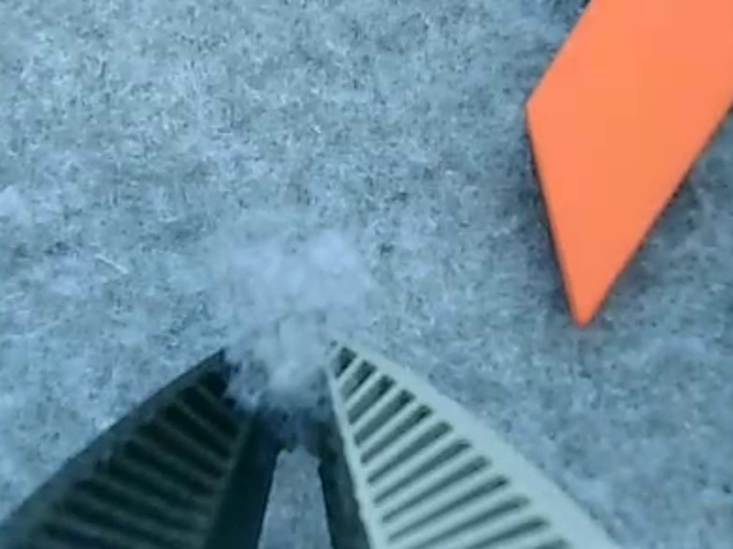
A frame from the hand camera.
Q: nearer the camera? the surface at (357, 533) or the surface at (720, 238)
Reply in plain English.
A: The surface at (357, 533) is closer to the camera.
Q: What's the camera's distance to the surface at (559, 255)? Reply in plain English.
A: Close to 12.2 centimeters.
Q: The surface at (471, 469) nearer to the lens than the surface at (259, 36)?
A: Yes.
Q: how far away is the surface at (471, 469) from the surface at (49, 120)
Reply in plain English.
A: Estimated: 8.7 centimeters.
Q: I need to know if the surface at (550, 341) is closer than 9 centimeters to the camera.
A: No.
